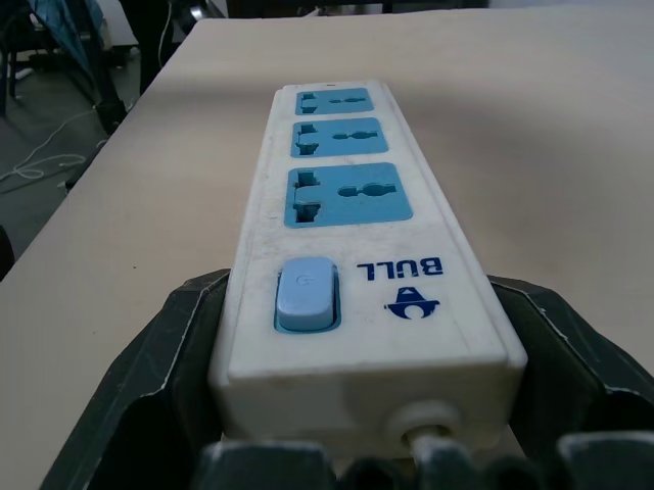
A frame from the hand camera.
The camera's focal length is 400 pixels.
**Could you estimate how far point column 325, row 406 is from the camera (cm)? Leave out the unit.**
6.8

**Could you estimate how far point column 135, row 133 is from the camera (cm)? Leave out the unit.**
27.1

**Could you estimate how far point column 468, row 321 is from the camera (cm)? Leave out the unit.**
6.9

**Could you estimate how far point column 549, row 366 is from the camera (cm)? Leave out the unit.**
6.3

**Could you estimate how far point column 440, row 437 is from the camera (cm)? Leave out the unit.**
7.1

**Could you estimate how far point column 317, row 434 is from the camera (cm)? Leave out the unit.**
7.2

